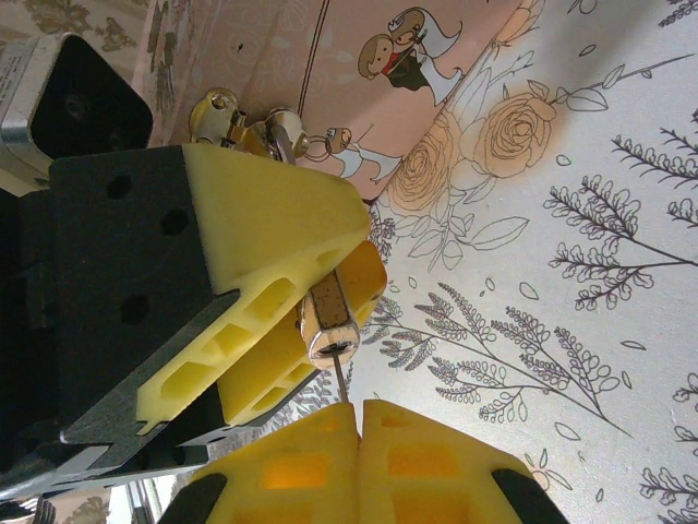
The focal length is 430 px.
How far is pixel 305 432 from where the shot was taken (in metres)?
0.076

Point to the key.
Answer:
(340,383)

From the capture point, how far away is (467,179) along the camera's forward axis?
14.2 cm

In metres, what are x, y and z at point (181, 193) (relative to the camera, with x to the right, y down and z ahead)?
(-0.031, -0.012, 0.077)

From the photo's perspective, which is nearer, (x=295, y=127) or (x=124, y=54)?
(x=295, y=127)

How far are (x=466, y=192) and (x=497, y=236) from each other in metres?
0.021

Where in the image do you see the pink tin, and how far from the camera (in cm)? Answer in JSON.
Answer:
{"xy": [436, 98], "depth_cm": 14.9}

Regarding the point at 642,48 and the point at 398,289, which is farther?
the point at 398,289

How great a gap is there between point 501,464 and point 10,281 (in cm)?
9.6

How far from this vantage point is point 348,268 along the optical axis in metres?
0.105

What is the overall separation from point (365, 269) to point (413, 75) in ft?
0.233

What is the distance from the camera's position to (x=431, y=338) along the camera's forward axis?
0.146 meters

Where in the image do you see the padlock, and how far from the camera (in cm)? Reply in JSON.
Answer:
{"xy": [328, 324], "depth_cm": 8.8}

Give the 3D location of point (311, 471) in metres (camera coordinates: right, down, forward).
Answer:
(-0.007, 0.036, 0.072)

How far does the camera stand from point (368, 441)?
73mm

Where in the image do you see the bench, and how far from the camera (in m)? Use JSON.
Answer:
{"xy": [566, 329], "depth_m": 0.108}

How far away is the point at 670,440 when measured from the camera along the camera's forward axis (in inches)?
3.45

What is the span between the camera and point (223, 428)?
0.392ft

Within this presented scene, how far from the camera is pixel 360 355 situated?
17.7 centimetres

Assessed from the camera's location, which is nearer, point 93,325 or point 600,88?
point 93,325

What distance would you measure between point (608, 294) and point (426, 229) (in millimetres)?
66
